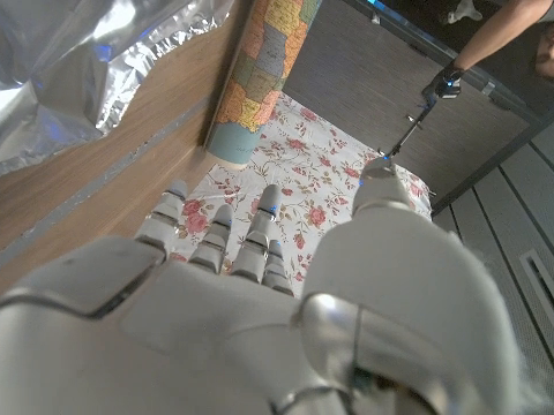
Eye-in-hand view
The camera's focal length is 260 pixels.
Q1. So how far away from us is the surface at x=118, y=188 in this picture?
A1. 33.2 cm

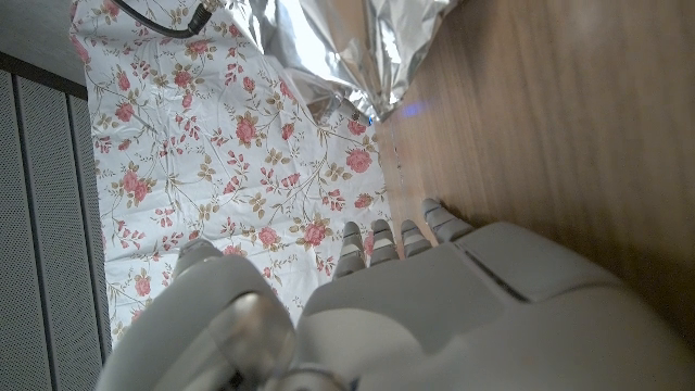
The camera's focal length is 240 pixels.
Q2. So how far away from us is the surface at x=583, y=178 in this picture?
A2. 6.4 cm

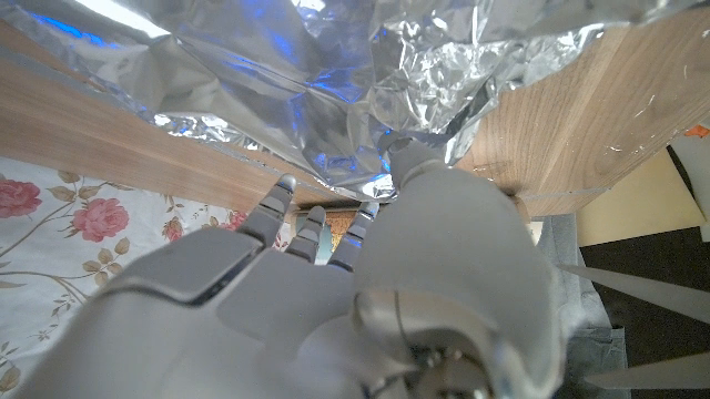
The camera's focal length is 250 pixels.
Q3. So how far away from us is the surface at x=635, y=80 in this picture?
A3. 18.9 cm

